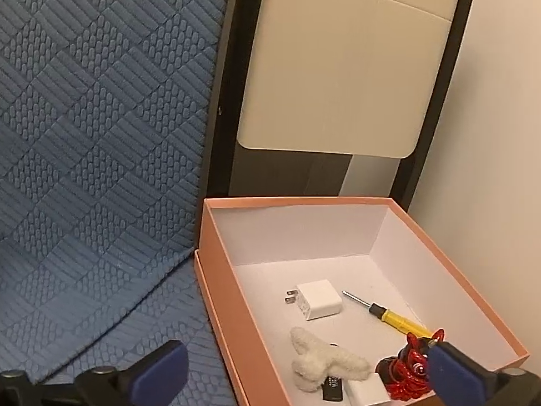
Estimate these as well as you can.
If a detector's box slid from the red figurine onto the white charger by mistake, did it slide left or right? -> Left.
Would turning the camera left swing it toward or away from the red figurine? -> Away from.
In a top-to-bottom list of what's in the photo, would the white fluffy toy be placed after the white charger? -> Yes.
